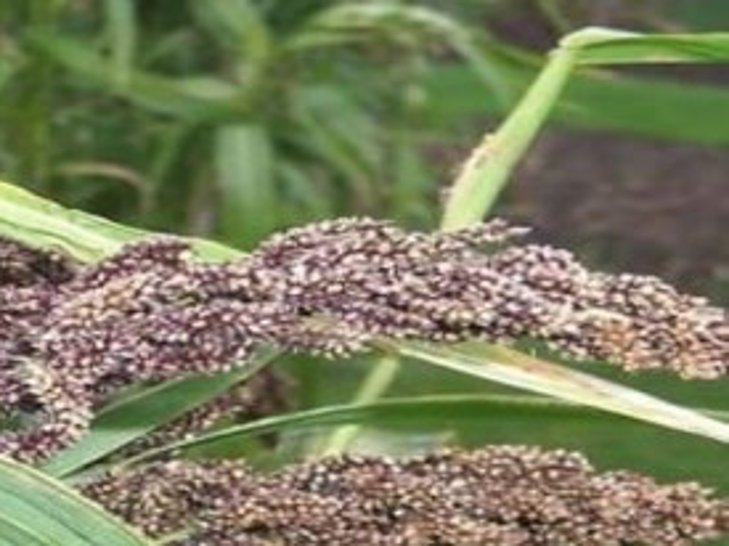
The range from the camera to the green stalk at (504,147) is 1.3 m.
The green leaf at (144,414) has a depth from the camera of 1.2 m.
